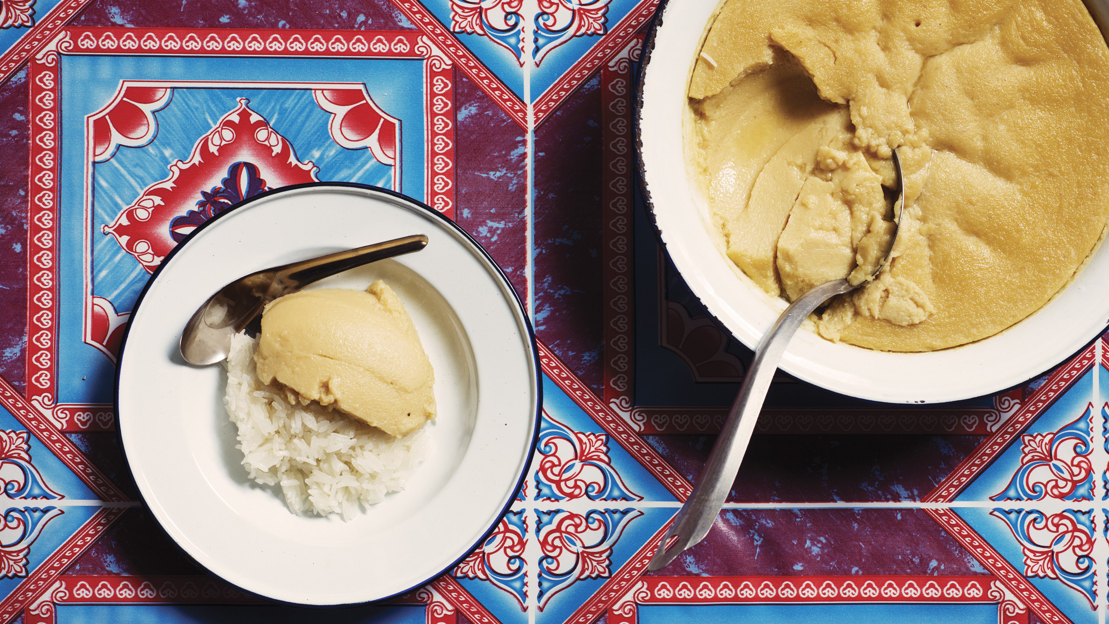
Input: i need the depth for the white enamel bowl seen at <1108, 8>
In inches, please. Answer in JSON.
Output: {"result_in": 19.0}
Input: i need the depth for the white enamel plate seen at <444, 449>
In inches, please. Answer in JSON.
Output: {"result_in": 21.0}
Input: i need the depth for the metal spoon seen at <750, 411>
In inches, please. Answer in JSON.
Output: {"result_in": 18.3}
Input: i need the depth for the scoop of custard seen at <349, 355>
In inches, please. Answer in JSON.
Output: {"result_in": 19.6}
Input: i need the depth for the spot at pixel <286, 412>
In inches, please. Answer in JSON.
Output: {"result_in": 20.2}
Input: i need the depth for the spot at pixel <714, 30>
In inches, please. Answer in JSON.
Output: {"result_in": 19.2}
